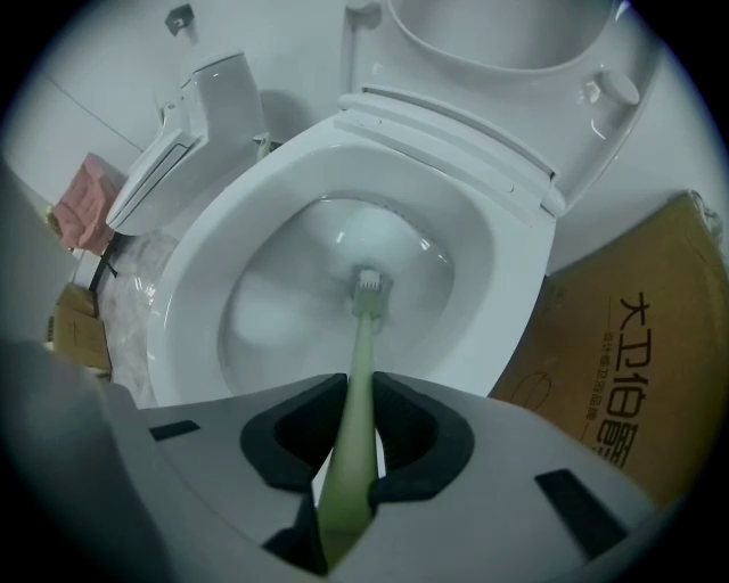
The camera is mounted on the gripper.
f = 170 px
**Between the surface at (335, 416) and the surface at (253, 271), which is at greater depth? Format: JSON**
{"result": "surface at (253, 271)"}

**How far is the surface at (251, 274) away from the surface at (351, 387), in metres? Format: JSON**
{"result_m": 0.224}

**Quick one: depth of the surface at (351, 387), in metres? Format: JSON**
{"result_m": 0.104}

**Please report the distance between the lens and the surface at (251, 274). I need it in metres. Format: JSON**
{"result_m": 0.234}

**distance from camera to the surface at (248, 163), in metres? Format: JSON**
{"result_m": 0.547}

